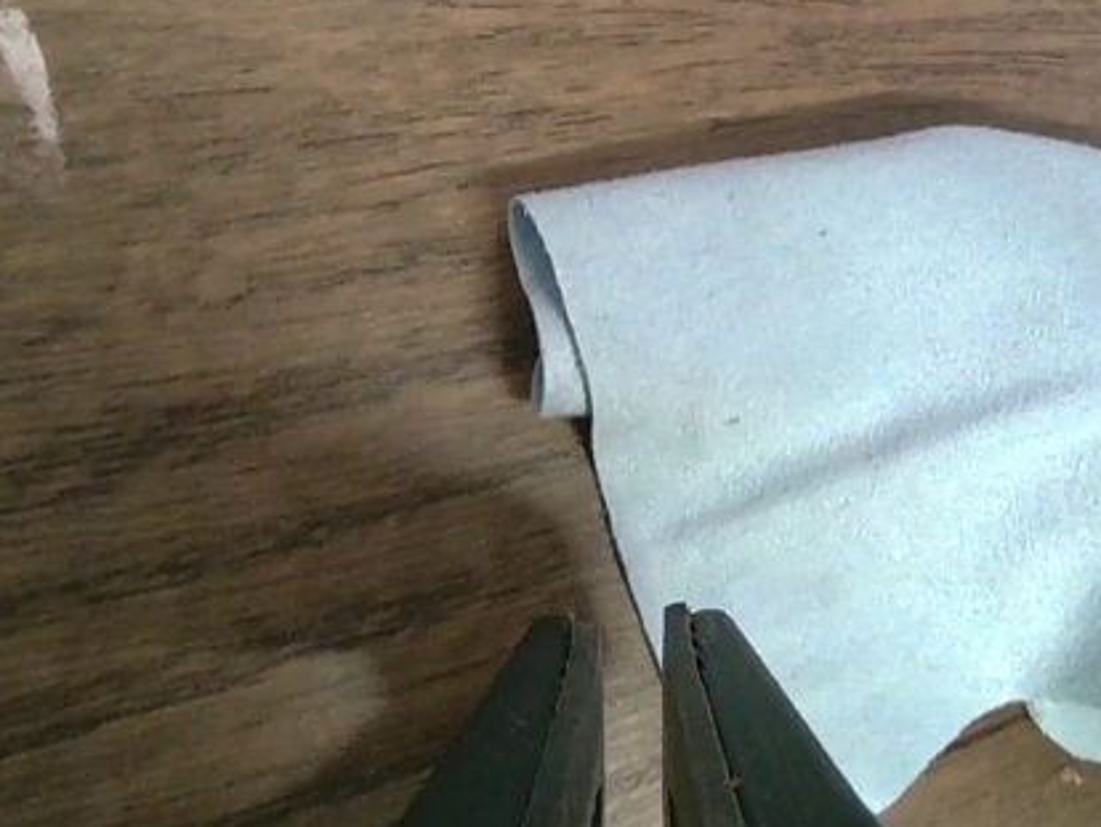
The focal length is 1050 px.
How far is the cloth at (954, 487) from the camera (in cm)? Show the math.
True size ≈ 6.7 cm
Opposite edges: (900, 137), (989, 707)
Size in the image = √((989 − 900)² + (707 − 137)²) = 577 px
Distance = focal length × true size ÷ size in the image = 1050 × 6.7 ÷ 577 = 12.2 cm
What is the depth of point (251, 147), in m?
0.089
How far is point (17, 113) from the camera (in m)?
0.081
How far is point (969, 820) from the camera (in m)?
0.127
